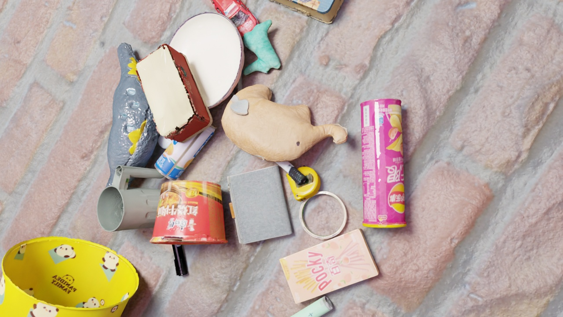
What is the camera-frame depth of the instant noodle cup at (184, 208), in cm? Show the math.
Opposite edges: (150, 240), (227, 240)
Real size across the view ≈ 14.1 cm
Size in pixels = 227 − 150 = 77 px
Focal length ≈ 400 px
Depth = focal length × real size / size in pixels = 400 × 14.1 / 77 = 73.2 cm
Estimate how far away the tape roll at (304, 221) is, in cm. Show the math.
Opposite edges: (324, 190), (324, 240)
Real size across the view ≈ 8.9 cm
Size in pixels = 240 − 190 = 50 px
Depth = focal length × real size / size in pixels = 400 × 8.9 / 50 = 71.2 cm
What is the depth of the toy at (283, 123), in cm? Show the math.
Opposite edges: (237, 92), (344, 142)
Real size across the view ≈ 21.0 cm
Size in pixels = √((344 − 237)² + (142 − 92)²) = 118 px
Depth = focal length × real size / size in pixels = 400 × 21.0 / 118 = 71.2 cm
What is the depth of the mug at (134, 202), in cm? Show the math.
Opposite edges: (98, 198), (159, 198)
Real size across the view ≈ 11.6 cm
Size in pixels = 159 − 98 = 61 px
Depth = focal length × real size / size in pixels = 400 × 11.6 / 61 = 76.1 cm
